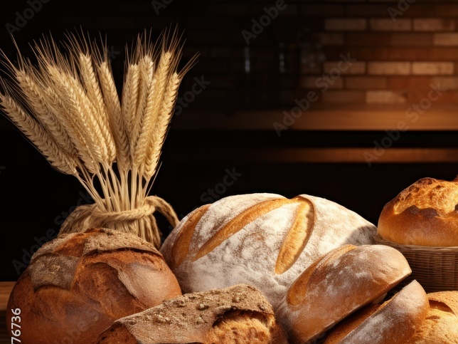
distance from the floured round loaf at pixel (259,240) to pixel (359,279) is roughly 0.21 metres
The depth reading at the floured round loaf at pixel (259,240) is 1.34 metres.
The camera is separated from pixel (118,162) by 1.37 metres.
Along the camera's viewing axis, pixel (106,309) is 1.23 metres out.
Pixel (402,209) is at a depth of 1.35 metres.
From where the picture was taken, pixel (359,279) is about 1.17 metres away.
